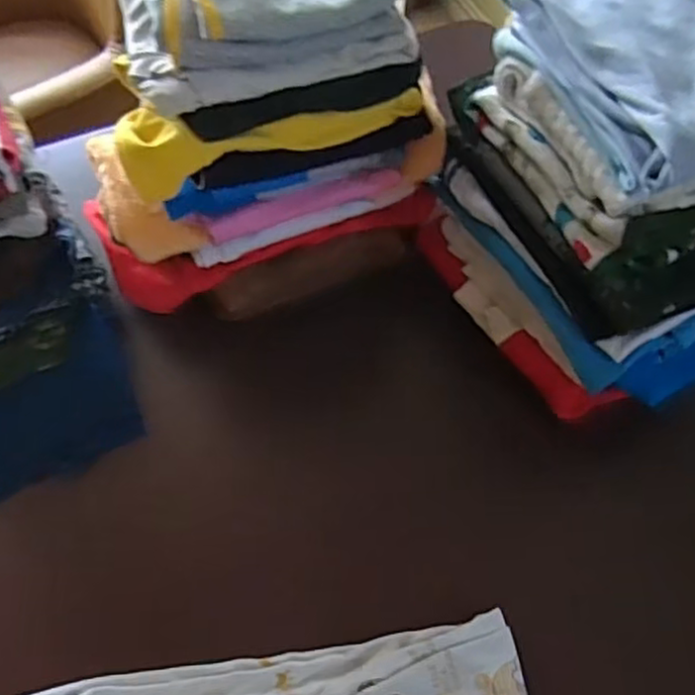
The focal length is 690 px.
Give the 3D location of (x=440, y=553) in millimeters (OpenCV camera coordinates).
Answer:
(124, 276, 889)

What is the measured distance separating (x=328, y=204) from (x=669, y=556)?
1.948ft

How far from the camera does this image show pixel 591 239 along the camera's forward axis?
585mm

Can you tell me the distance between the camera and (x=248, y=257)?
0.739m

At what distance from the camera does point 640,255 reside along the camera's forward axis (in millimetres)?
591

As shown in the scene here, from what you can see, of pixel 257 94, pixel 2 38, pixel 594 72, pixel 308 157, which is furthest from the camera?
pixel 2 38

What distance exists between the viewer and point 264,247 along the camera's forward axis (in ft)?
2.415

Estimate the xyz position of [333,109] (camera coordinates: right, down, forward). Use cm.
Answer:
(-1.2, -20.7, 62.6)

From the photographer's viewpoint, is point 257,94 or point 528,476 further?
point 528,476

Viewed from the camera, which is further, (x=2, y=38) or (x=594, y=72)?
(x=2, y=38)

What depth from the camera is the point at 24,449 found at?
68.6 centimetres

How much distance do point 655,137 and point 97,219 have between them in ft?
1.841

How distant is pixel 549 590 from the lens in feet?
2.776

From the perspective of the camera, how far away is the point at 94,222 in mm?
769

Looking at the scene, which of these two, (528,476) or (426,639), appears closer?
(426,639)

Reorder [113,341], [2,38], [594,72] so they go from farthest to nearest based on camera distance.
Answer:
[2,38]
[113,341]
[594,72]

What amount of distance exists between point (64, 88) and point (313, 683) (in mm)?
1005

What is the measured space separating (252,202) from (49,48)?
4.042ft

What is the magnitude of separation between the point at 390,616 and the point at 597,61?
68.8 centimetres

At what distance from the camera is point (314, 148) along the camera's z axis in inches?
25.41

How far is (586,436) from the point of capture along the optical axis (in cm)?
86.5

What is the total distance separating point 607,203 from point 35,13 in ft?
4.870

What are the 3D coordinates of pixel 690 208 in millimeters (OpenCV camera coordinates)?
(288, -114, 584)
